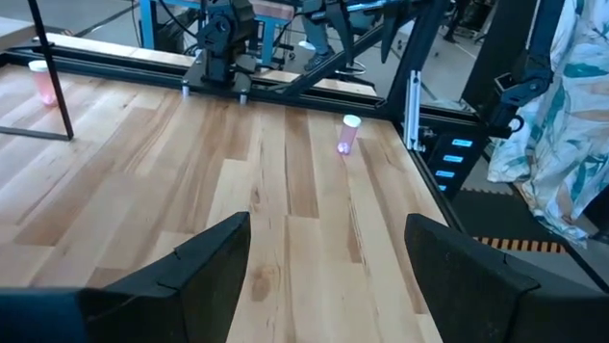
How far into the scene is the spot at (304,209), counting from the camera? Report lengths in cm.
approx. 39.9 cm
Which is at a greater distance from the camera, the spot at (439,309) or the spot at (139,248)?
the spot at (139,248)
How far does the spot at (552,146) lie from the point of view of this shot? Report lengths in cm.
approx. 208.7 cm
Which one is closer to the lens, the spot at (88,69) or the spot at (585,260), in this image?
the spot at (88,69)
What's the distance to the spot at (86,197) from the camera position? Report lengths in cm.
approx. 34.9 cm
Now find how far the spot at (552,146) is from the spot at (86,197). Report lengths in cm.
approx. 260.8 cm
